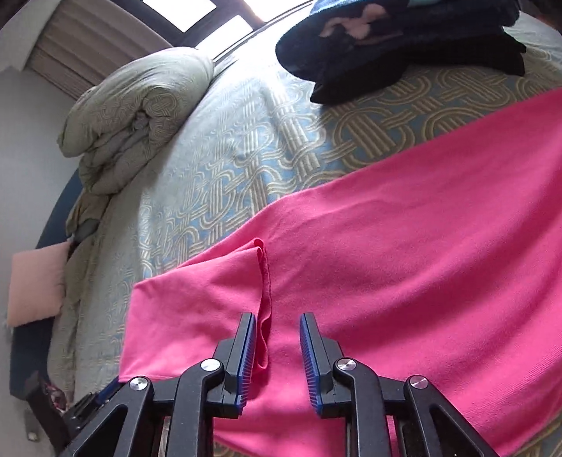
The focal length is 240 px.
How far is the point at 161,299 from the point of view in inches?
8.28

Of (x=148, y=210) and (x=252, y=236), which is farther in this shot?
(x=148, y=210)

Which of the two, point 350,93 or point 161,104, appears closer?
point 350,93

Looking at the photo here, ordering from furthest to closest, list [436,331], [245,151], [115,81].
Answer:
[115,81], [245,151], [436,331]

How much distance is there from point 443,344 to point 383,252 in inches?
2.40

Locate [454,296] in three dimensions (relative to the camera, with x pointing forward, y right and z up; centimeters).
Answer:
(9.2, 8.6, -3.0)

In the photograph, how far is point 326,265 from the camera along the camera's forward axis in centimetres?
14.2

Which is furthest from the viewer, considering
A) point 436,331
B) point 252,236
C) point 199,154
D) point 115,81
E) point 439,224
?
point 115,81

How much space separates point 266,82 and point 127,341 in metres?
0.469

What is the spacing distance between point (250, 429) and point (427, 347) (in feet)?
0.379

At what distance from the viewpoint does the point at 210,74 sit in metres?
0.833

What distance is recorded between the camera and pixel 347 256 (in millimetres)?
135

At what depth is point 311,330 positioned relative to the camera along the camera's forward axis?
9.8cm

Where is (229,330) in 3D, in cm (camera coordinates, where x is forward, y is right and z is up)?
(15.2, -3.6, -6.9)

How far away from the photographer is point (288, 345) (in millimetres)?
131

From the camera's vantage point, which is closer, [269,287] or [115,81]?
[269,287]

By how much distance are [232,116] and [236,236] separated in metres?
0.305

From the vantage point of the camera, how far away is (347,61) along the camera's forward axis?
0.197 m

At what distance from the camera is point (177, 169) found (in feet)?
1.509

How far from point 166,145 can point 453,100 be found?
2.403 ft

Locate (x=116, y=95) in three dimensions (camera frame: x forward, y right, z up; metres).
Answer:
(0.556, -0.531, 0.458)

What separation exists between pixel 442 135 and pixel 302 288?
155 millimetres

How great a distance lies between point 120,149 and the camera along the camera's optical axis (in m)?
0.717
